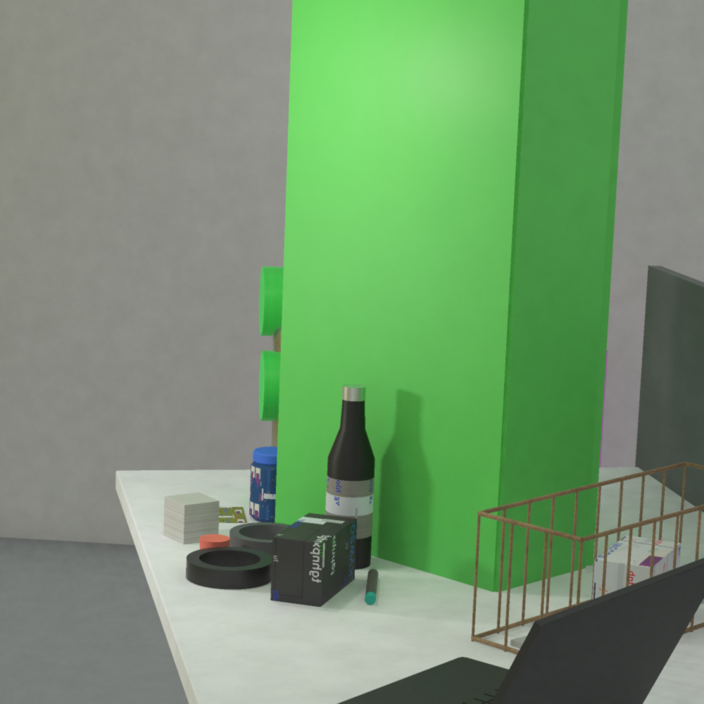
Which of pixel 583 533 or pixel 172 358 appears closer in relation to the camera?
pixel 583 533

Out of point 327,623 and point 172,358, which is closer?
point 327,623

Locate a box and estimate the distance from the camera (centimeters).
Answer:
[313,559], 236.0 centimeters

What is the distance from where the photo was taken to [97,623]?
5.27 meters

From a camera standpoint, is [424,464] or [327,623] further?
[424,464]

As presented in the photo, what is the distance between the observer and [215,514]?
8.651ft

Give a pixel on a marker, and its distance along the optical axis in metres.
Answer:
(371, 586), 2.413 metres

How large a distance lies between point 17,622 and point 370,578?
9.739ft

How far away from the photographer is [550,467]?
2498 mm

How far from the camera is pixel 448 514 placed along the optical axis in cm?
249.7

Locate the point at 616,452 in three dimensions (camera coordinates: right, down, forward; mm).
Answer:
(776, 295, 5884)

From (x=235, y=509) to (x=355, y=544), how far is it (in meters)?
0.37

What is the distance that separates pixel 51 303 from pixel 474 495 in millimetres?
3637

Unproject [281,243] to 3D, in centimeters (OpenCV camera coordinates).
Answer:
(-20.7, -31.6, 585.4)

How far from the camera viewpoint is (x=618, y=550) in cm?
235.0

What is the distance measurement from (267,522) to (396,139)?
0.58 meters

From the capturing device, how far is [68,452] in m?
6.01

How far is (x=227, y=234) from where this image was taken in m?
5.86

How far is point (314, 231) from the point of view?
261.7 cm
